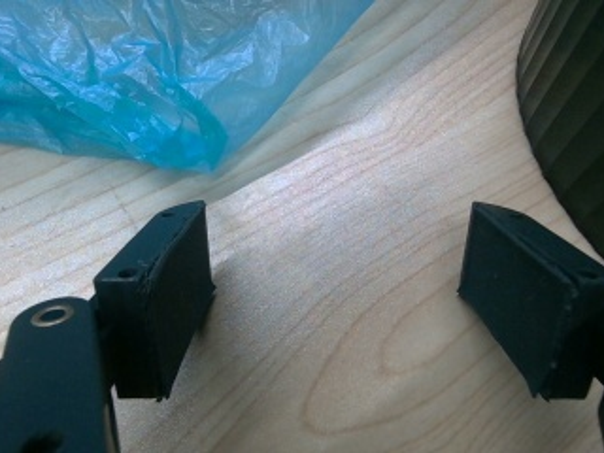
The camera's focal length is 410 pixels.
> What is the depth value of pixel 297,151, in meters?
approximately 0.129 m
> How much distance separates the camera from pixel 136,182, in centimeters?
approximately 12.4 cm
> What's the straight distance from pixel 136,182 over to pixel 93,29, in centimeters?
approximately 4.3 cm
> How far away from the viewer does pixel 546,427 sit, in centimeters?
approximately 9.2 cm
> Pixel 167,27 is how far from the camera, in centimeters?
approximately 10.4 cm
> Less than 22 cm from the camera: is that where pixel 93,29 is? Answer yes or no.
yes
